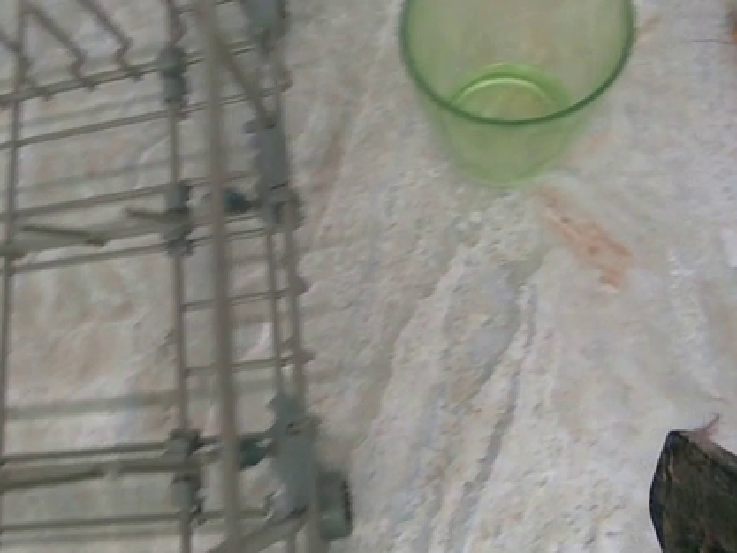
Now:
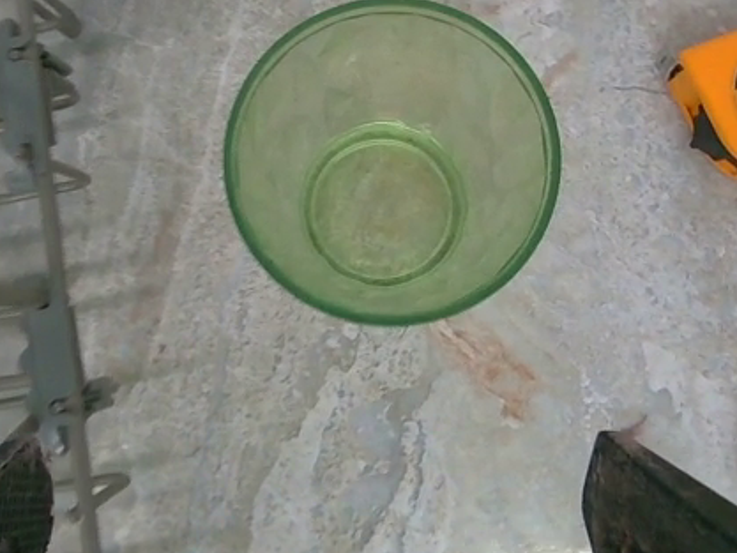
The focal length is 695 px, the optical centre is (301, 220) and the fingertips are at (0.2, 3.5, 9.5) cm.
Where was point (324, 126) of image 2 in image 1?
[461, 56]
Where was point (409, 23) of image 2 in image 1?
out of view
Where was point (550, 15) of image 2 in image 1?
out of view
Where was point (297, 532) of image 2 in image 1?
[429, 369]
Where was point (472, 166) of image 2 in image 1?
[573, 79]
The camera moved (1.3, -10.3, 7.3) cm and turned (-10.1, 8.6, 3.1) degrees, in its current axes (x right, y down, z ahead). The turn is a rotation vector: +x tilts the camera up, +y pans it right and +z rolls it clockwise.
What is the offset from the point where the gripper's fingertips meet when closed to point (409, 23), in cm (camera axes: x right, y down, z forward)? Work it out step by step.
Match in image 1: out of view, so can't triangulate
Depth ≈ 18.1 cm
Right of the camera = (x − centre x) × depth / focal length = (409 − 301) × 18.1 / 695 = 2.8 cm
Down from the camera = (y − centre y) × depth / focal length = (23 − 220) × 18.1 / 695 = -5.1 cm
Offset = (right, down, depth) − fingertips = (2.8, -5.1, 18.1) − (0.2, 3.5, 9.5) = (2.6, -8.6, 8.6) cm
Is that point where the fingertips would close? no
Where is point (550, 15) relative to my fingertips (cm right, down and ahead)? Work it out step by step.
Match in image 1: out of view, so can't triangulate
Depth ≈ 26.5 cm
Right of the camera = (x − centre x) × depth / focal length = (550 − 301) × 26.5 / 695 = 9.5 cm
Down from the camera = (y − centre y) × depth / focal length = (15 − 220) × 26.5 / 695 = -7.8 cm
Offset = (right, down, depth) − fingertips = (9.5, -7.8, 26.5) − (0.2, 3.5, 9.5) = (9.3, -11.3, 17.0) cm
Is that point where the fingertips would close? no
